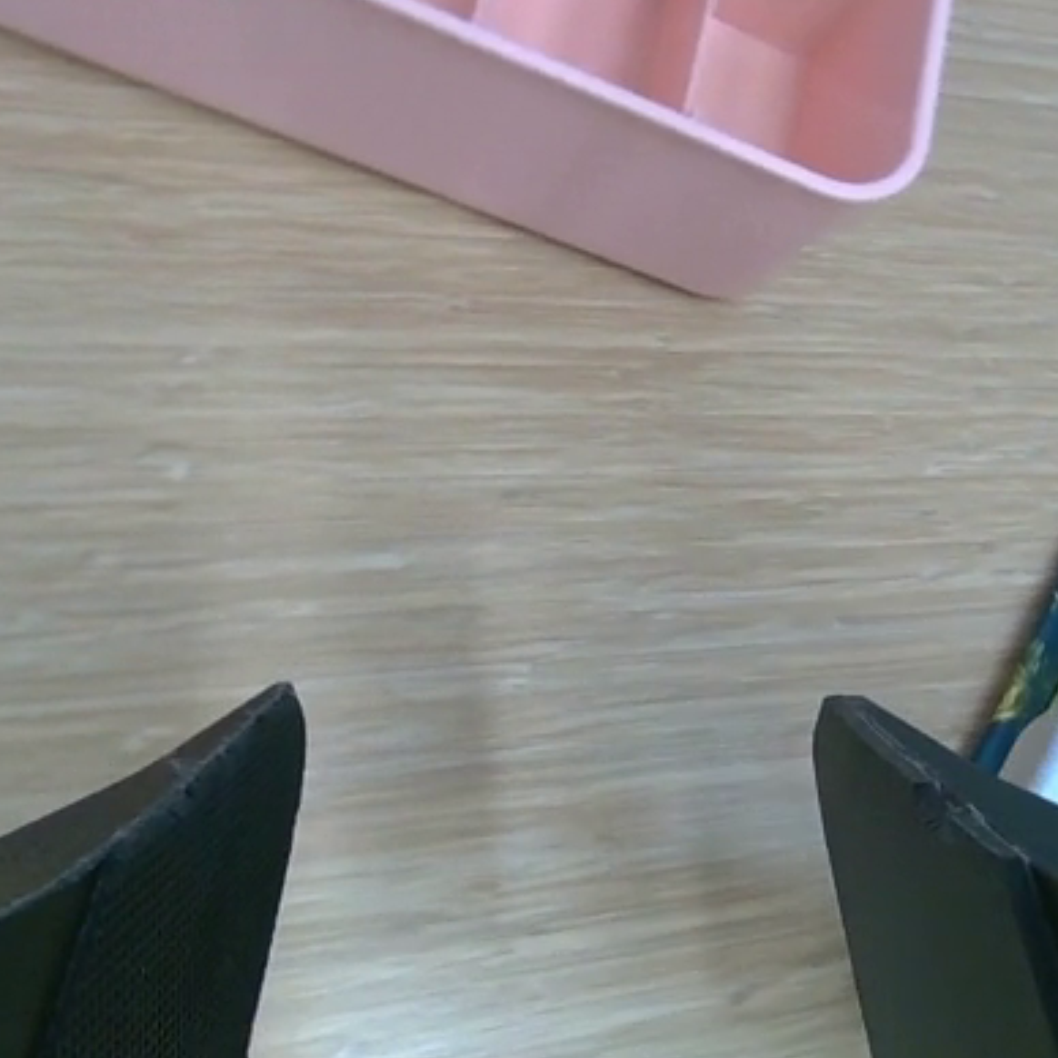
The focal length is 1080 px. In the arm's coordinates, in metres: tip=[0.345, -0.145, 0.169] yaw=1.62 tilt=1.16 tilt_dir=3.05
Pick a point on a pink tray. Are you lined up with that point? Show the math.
Pink tray: pixel (380, 47)
Where the gripper would land if lowered vertically: (400, 798)
Offset right in the image ≈ -0.022 m
Offset up in the image ≈ 0.178 m
Image right, in the arm's axes = (cos(yaw), sin(yaw)) = (cos(1.62), sin(1.62)) = (-0.049, 0.999)
Image up, in the arm's axes = (-sin(yaw), cos(yaw)) = (-0.999, -0.049)
Move = offset right × image right + offset up × image up = -0.022 × (-0.049, 0.999) + 0.178 × (-0.999, -0.049) = (-0.177, -0.031) m
Target = tip + move = (0.345, -0.145) + (-0.177, -0.031) = (0.168, -0.176) m
Length of the move = √((-0.177)² + (-0.031)²) = 0.180 m
Lined up (within 0.02 m)? 0.180 ≥ 0.02, so no
